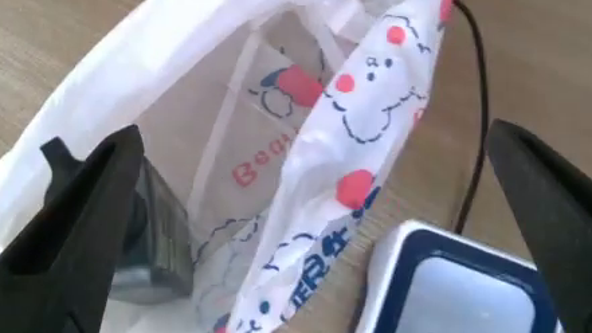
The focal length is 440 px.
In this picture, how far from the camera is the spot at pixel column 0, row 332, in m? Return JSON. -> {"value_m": 0.061}
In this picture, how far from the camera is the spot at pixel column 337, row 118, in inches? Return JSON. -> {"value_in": 9.5}
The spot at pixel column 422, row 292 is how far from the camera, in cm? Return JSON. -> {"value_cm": 22.4}
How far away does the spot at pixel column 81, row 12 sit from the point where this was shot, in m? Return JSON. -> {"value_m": 0.356}
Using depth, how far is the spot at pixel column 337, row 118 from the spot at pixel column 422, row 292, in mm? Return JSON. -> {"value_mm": 101}
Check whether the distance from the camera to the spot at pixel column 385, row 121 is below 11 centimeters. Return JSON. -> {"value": false}
